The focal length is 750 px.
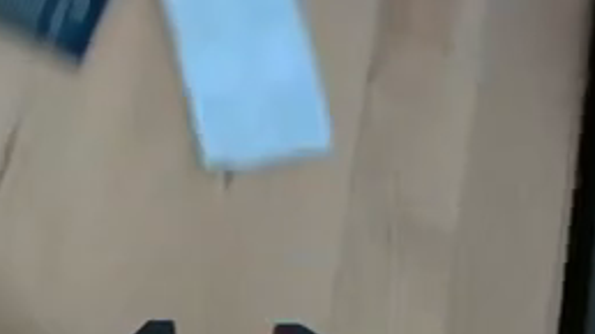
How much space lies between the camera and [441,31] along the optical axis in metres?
0.34

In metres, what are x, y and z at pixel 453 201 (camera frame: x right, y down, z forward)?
(0.062, 0.015, 0.327)

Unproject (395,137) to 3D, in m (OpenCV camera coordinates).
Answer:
(0.039, -0.012, 0.327)

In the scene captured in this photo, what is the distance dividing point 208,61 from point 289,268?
9.1 centimetres

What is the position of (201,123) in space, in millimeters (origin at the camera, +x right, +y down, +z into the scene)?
(-40, -18, 303)

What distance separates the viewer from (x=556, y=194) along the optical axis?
342mm

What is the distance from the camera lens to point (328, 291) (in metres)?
0.30

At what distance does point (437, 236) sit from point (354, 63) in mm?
80

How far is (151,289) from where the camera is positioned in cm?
28.4

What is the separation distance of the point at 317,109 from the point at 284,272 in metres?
0.07

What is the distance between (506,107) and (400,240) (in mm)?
77

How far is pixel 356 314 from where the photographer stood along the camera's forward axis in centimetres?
30.5

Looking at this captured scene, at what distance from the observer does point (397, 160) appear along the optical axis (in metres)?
0.32

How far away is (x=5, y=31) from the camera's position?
0.954 feet

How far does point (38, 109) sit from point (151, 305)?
0.296 feet

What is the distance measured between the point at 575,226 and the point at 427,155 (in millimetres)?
71

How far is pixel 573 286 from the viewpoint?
33.4 cm

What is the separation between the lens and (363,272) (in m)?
0.31
